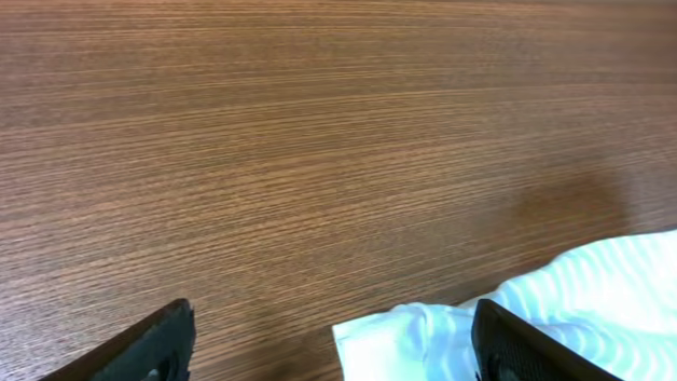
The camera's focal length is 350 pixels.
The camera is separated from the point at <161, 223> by 152 millimeters.
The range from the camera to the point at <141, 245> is 146 millimeters.
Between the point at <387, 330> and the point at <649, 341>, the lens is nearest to the point at <387, 330>.
